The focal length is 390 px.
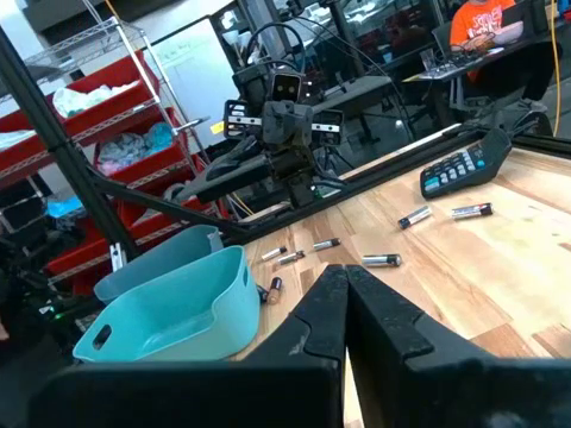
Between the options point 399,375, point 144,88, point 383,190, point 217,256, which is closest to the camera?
point 399,375

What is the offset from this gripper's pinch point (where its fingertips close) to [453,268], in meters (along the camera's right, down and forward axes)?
(0.165, 0.040, 0.298)

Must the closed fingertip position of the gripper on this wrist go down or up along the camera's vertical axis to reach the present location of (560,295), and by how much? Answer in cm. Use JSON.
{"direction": "down", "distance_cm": 5.0}

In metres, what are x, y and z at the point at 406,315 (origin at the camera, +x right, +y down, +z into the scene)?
(0.023, 0.019, 0.072)

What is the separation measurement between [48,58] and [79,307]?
7.332ft

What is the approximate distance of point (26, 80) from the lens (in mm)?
684

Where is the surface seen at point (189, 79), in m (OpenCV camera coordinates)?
(-0.722, -1.027, 2.983)

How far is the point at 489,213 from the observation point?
1.533 feet

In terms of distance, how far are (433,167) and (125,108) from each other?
205.5cm

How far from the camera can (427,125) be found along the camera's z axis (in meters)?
3.472

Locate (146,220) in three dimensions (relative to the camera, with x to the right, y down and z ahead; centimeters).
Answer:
(-82.2, 3.9, 236.2)

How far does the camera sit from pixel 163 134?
2375 millimetres

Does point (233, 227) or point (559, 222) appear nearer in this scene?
point (559, 222)

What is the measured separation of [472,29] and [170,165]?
2104 mm

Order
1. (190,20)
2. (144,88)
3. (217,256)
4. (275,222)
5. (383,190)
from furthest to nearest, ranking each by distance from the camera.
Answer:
(190,20) → (144,88) → (275,222) → (383,190) → (217,256)

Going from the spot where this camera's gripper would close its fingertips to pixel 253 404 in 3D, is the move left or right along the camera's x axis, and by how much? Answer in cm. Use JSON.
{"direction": "left", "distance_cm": 2.1}

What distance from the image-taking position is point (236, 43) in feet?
10.202

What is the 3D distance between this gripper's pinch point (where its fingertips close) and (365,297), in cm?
2.7

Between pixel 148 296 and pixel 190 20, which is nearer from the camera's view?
pixel 148 296

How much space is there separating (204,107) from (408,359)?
10.277 feet

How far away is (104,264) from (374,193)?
2277 mm

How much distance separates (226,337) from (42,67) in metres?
2.683

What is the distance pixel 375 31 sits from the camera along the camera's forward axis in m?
3.398

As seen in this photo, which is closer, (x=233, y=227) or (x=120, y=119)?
(x=233, y=227)

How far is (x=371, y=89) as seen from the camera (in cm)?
116.5

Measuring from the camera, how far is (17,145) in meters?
2.274

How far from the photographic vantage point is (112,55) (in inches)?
102.85
